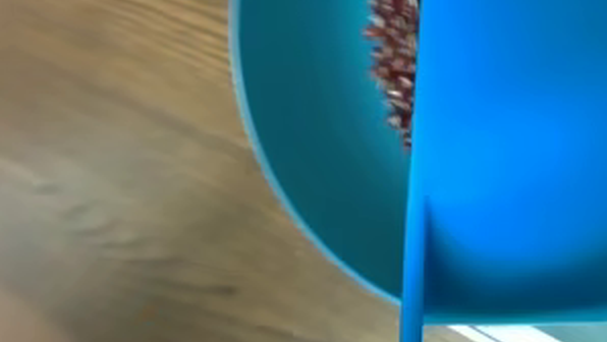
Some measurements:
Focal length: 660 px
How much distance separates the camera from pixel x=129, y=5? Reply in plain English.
I'd estimate 42.0 centimetres.
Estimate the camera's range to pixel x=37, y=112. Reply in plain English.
It's about 50.7 centimetres away.
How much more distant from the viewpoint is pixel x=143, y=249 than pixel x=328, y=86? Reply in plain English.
That's about 20.7 centimetres.
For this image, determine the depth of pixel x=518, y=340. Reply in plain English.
28.5 centimetres or so.
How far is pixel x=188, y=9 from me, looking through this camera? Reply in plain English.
The depth is 39.0 centimetres.
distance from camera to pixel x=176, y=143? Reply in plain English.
It's roughly 42.1 centimetres from the lens.
